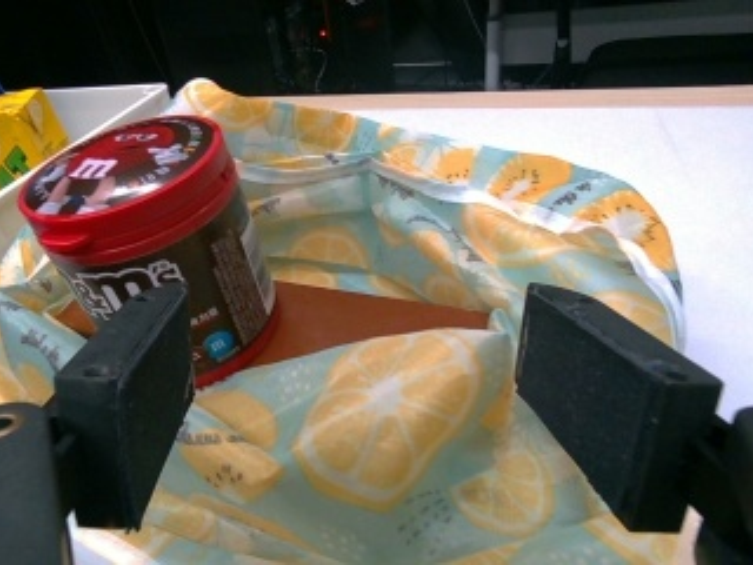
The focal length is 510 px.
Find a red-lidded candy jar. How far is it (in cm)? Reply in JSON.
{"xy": [154, 224], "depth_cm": 13.9}
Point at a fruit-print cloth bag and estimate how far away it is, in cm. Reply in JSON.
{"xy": [401, 434], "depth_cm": 12.0}
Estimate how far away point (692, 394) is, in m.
0.065
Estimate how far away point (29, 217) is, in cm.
14.3
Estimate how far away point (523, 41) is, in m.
1.521
